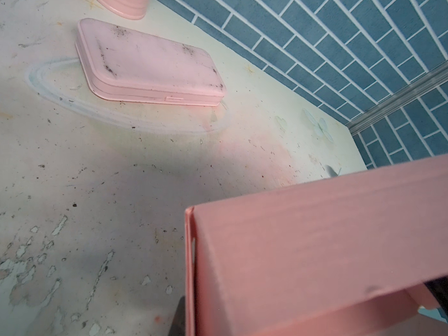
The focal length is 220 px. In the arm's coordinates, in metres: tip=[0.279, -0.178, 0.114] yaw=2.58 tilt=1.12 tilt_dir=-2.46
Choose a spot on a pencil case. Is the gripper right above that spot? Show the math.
Pencil case: at (149, 64)
Where the gripper would land: (117, 315)
Gap right in the picture ≈ -0.016 m, after correcting for the viewing angle (in raw pixels, the point is right of the landing spot)
Gap up in the picture ≈ 0.250 m
Picture right, in the arm's axes = (cos(yaw), sin(yaw)) = (cos(2.58), sin(2.58)) = (-0.846, 0.533)
Picture up, in the arm's axes = (-sin(yaw), cos(yaw)) = (-0.533, -0.846)
Move = gap right × picture right + gap up × picture up = -0.016 × (-0.846, 0.533) + 0.250 × (-0.533, -0.846) = (-0.120, -0.220) m
Target = tip + move = (0.279, -0.178) + (-0.120, -0.220) = (0.159, -0.398) m
Distance to move = √((-0.120)² + (-0.220)²) = 0.251 m
Lined up (within 0.02 m)? 0.251 ≥ 0.02, so no
